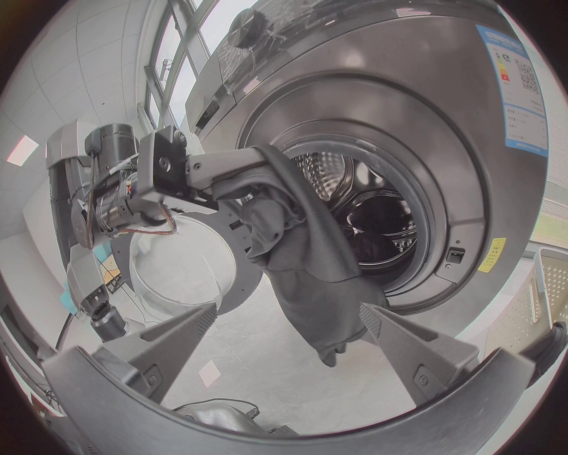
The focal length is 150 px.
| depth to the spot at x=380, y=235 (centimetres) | 44.5 |
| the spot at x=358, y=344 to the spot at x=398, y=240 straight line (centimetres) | 36.6 |
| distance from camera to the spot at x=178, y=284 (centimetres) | 37.4 |
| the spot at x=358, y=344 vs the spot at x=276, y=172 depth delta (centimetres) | 27.0 |
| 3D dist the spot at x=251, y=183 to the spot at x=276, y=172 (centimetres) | 2.4 |
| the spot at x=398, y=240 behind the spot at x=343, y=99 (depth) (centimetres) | 31.1 |
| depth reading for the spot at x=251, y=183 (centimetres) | 13.2 |
